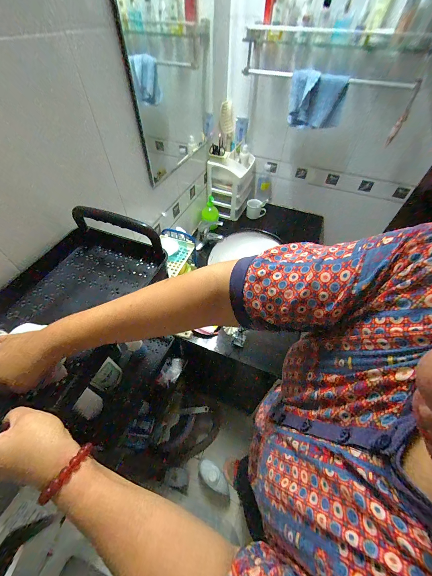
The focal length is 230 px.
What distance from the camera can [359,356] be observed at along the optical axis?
0.217 m

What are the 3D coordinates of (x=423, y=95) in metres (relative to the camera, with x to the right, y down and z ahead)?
(0.613, -0.567, 0.671)

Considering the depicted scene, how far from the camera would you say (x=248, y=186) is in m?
1.179

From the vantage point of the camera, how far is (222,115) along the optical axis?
108.6cm

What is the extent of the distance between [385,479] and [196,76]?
133.9 centimetres

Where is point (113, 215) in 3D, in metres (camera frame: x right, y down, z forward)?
(-0.185, -0.131, 0.409)

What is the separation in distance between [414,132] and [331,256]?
964 millimetres

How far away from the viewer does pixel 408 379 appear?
0.588ft

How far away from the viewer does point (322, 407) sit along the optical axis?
25.1 cm

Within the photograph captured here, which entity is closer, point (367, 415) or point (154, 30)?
point (367, 415)

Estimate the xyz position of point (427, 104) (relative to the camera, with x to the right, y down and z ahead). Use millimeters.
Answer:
(657, -570, 705)

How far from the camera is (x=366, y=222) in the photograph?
3.821ft

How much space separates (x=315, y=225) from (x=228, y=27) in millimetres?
934

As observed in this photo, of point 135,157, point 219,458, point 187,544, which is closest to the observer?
point 187,544

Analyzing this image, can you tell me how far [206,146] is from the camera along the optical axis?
1.187 metres

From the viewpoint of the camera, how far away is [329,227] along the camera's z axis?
49.62 inches

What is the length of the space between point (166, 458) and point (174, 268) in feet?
2.856

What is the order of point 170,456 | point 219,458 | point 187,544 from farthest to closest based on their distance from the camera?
point 219,458, point 170,456, point 187,544

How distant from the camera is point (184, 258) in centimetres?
82.9

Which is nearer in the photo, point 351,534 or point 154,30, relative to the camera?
point 351,534

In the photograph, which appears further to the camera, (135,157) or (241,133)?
(241,133)

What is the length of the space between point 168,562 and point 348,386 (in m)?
0.250

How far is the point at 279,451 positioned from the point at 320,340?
0.141 metres
